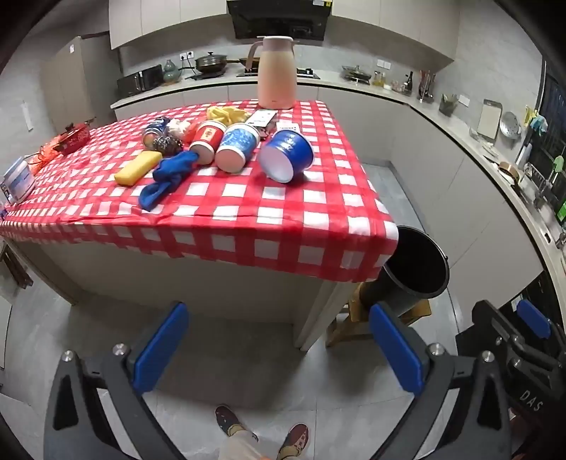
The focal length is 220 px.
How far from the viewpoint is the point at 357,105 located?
5.096ft

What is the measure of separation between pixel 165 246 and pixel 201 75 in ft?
6.80

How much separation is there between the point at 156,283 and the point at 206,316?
0.35 meters

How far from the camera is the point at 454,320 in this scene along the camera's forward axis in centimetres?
99.8

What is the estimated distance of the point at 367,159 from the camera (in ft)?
6.51

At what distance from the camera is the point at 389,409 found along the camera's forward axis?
72.5 cm

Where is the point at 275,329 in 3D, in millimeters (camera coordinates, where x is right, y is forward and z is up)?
(-4, 1027, -445)

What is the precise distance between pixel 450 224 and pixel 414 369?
1566 mm

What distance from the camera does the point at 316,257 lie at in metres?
0.30

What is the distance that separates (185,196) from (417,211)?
5.996 ft

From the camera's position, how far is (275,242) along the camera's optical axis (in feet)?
0.97

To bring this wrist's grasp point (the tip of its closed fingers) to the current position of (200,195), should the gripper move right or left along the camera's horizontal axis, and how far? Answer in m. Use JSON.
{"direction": "left", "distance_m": 0.119}

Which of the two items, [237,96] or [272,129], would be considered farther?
[237,96]

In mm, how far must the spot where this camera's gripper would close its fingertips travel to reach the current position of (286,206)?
195

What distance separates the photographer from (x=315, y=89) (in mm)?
1480

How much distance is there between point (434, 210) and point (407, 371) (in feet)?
5.60

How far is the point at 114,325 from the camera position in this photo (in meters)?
0.96

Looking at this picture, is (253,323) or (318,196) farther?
(253,323)

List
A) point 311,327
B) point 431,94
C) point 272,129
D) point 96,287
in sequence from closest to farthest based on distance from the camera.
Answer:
point 272,129, point 311,327, point 96,287, point 431,94

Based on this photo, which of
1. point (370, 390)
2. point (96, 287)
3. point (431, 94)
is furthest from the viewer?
point (431, 94)

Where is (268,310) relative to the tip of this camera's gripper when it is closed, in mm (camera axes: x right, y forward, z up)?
(-35, 799, -273)

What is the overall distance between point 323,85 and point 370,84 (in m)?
0.65

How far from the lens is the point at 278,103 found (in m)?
0.59

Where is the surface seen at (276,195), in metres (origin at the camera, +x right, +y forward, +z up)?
(0.000, 0.324, 0.069)

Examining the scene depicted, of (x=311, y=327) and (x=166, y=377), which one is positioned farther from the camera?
(x=166, y=377)

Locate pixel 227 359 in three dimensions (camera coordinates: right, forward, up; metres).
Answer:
(-0.237, 0.920, -0.571)

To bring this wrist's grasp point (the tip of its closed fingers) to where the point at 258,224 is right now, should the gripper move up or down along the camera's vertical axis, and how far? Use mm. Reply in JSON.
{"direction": "up", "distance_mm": 58}
